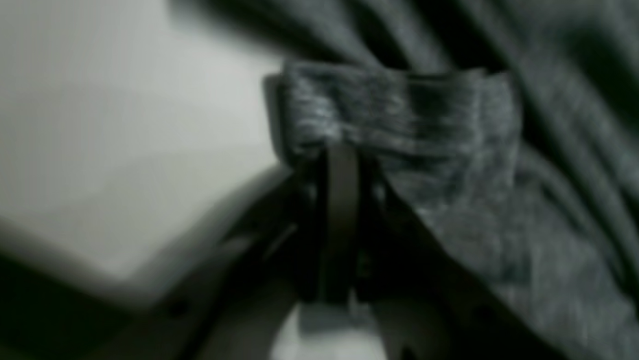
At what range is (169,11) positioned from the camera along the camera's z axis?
0.332ft

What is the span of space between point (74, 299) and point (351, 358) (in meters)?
0.092

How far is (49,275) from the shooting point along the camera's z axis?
0.328 ft

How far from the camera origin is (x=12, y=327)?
98 millimetres

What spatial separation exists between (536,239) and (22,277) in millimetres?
172

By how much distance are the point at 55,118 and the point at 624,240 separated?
0.722ft

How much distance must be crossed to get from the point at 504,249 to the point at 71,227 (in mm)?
144

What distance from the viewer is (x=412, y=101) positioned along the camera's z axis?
0.119 m

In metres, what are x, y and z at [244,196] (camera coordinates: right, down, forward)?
(-0.023, 0.005, 0.115)

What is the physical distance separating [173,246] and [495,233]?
0.114m

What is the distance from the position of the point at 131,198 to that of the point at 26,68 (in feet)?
0.128

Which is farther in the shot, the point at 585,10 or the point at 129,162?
the point at 585,10

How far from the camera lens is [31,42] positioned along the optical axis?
0.092 meters

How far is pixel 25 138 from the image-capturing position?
0.311ft

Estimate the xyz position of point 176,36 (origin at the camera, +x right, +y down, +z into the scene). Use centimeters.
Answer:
(-3.8, -3.9, 10.3)

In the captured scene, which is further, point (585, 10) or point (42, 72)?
point (585, 10)

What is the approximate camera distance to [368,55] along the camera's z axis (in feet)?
0.382

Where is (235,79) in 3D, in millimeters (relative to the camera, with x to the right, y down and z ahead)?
(-24, -29, 110)

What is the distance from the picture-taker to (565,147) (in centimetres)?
14.5

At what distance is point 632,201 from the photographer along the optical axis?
0.163 m

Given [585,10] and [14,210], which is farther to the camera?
[585,10]
